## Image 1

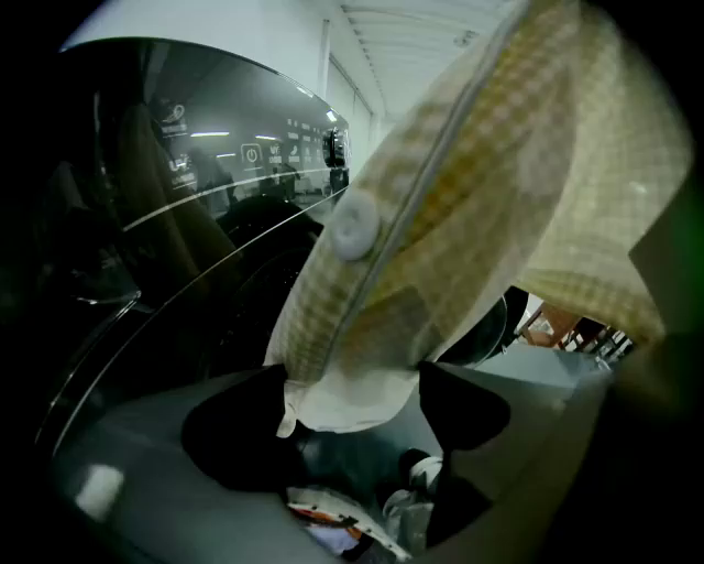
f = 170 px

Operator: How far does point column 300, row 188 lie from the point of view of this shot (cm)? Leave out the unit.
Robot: 14.9
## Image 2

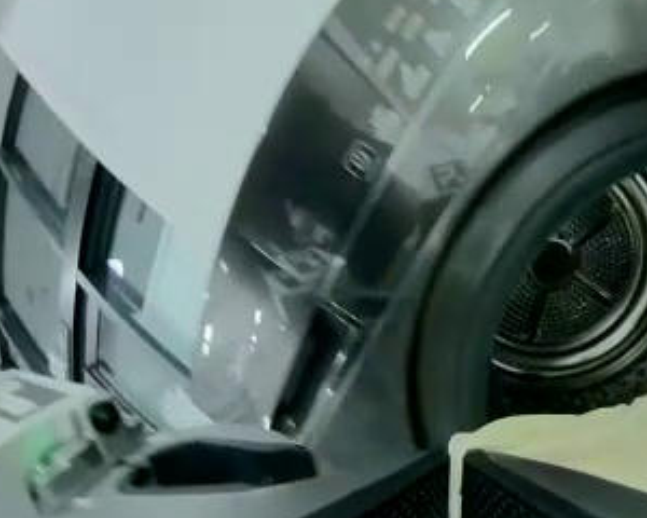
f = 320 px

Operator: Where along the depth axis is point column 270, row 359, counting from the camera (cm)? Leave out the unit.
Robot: 25.4
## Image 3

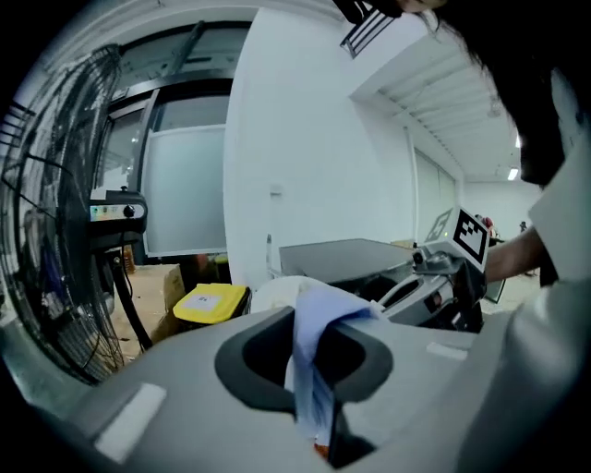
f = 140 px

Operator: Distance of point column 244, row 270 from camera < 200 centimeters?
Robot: yep
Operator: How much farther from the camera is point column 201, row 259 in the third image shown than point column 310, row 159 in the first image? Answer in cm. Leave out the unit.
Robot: 118.2
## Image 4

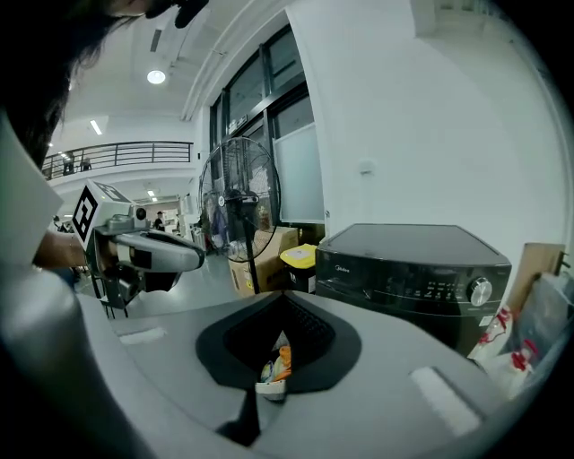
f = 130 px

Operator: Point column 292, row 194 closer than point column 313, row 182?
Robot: nope
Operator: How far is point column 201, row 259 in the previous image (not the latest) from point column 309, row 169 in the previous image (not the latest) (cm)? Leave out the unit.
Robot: 139.8
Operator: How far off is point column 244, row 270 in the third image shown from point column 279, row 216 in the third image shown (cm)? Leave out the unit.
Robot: 46.7
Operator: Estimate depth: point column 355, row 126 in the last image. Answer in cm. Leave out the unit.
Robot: 83.6
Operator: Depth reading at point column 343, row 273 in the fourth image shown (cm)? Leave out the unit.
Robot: 37.4
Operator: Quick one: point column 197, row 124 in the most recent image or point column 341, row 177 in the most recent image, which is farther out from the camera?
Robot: point column 197, row 124 in the most recent image
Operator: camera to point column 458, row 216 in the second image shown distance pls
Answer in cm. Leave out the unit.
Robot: 17.4
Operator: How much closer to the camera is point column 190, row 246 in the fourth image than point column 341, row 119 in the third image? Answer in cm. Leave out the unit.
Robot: 92.5
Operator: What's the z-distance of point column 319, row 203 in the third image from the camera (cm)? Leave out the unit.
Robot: 109.5
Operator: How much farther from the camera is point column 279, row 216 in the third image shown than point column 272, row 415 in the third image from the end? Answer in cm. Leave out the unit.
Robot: 73.6
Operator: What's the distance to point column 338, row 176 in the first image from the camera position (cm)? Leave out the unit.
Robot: 22.3
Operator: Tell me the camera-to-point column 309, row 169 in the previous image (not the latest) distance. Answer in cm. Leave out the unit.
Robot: 103.7
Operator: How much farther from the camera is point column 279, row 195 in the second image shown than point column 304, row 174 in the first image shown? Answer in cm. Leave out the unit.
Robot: 7.1
